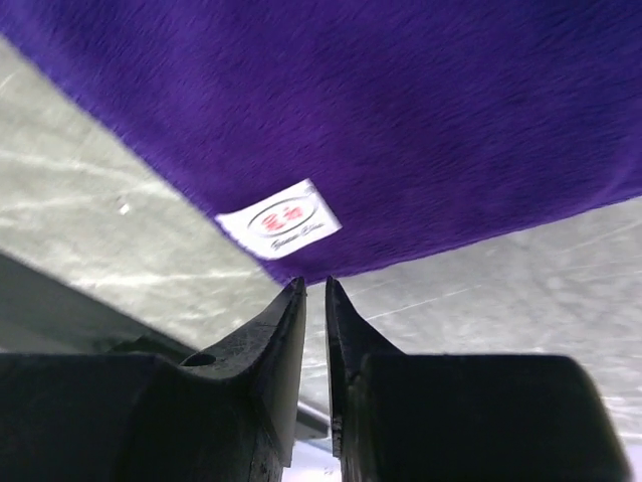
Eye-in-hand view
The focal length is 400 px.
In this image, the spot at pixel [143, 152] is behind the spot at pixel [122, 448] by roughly 0.086 m.
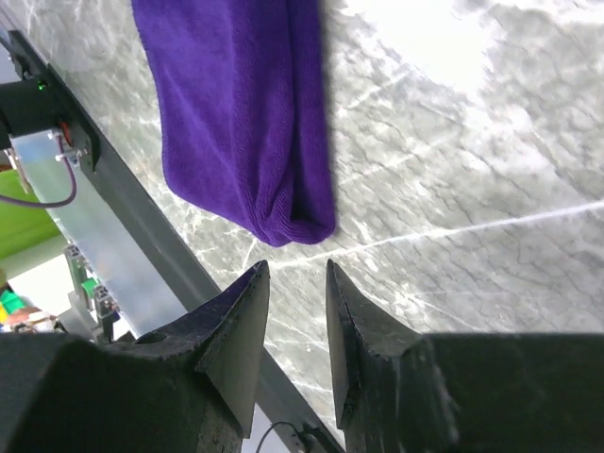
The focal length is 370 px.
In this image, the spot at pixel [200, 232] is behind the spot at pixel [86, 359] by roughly 0.327 m.
